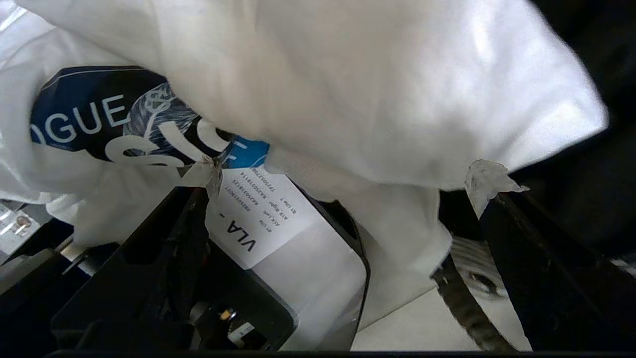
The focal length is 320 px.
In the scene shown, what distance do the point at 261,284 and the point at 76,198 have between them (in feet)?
0.546

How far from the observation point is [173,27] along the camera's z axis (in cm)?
13.9

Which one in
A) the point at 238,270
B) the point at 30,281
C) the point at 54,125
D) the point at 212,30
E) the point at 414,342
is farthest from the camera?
the point at 414,342

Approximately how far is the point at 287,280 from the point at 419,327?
1.547 feet

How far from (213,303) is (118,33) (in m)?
0.251

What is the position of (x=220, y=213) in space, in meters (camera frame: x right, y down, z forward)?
(-0.085, 0.029, 0.275)

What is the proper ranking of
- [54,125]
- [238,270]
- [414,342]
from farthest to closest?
[414,342] → [238,270] → [54,125]

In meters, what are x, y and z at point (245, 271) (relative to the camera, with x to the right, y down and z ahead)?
(-0.070, 0.085, 0.299)

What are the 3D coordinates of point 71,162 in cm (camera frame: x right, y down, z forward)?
(-14.6, -1.0, 18.7)

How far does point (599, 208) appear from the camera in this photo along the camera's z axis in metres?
0.183

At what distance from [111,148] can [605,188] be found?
285mm

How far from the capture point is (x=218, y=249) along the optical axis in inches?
11.40

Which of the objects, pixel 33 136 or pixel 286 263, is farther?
pixel 286 263

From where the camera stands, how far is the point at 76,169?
19.1 centimetres

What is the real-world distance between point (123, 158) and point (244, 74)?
10.4 centimetres

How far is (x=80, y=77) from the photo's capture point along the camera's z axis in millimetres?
177

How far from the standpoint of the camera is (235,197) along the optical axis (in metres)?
0.269

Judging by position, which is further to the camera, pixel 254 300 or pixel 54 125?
pixel 254 300

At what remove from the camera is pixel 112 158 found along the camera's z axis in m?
0.192

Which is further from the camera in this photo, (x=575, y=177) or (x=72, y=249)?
(x=72, y=249)

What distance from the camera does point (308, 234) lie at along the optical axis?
284mm

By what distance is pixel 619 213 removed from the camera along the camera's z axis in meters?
0.184

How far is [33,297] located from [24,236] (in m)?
0.143
